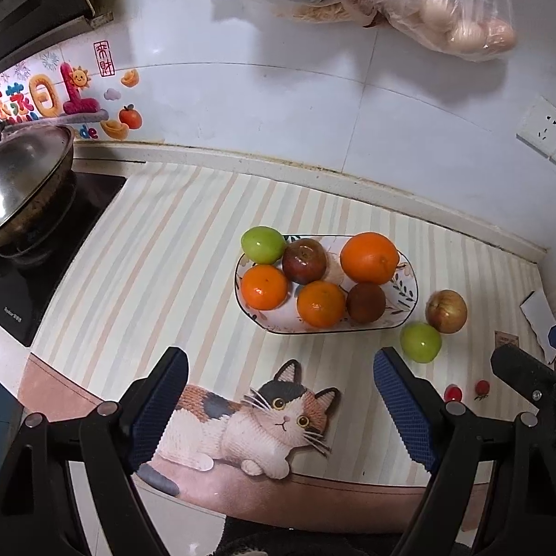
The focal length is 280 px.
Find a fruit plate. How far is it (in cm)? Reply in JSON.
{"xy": [402, 291], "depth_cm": 41.5}
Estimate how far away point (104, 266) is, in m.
0.421
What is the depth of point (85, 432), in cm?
5.7
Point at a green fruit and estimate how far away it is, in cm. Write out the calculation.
Pixel: (263, 243)
Opposite edges: (243, 235), (282, 254)
Span in the image = sqrt((282 - 243)^2 + (254 - 235)^2) = 43 px
True span: about 6.0 cm
Distance = focal length * true span / span in the image = 280 * 6.0 / 43 = 39.1 cm
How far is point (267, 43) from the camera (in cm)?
31.0
